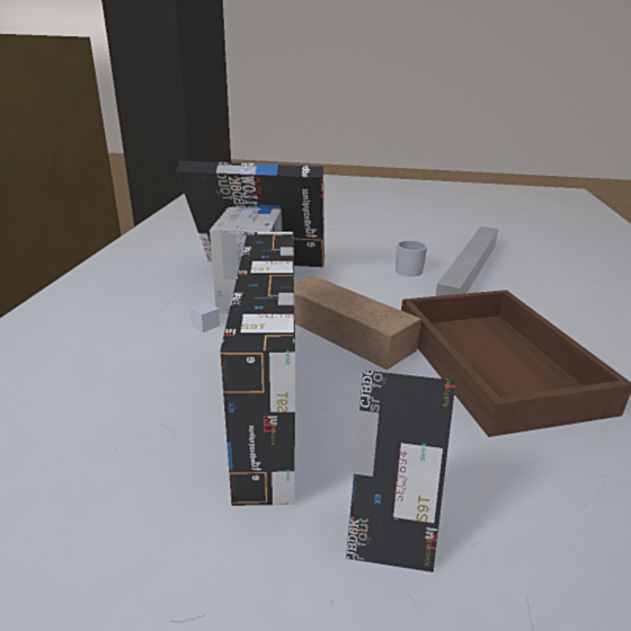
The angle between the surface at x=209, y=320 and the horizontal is 90°.
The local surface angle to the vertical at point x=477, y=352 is 90°.
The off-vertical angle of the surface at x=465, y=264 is 89°.
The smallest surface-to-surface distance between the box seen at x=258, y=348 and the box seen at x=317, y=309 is 1.1 inches.
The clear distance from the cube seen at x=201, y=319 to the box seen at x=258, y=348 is 1.9 inches.
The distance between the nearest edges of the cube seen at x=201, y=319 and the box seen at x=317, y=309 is 2.2 inches.
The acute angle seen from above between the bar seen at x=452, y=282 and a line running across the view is 63°.
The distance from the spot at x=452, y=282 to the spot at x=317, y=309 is 5.9 inches.
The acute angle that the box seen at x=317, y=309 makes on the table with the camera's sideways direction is 44°.
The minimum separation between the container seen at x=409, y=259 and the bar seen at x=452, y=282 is 1.3 inches.
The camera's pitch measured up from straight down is 62°.
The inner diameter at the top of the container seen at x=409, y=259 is 1.2 inches.
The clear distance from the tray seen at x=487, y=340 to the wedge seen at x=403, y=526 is 3.3 inches.
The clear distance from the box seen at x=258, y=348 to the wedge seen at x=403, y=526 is 1.2 inches.
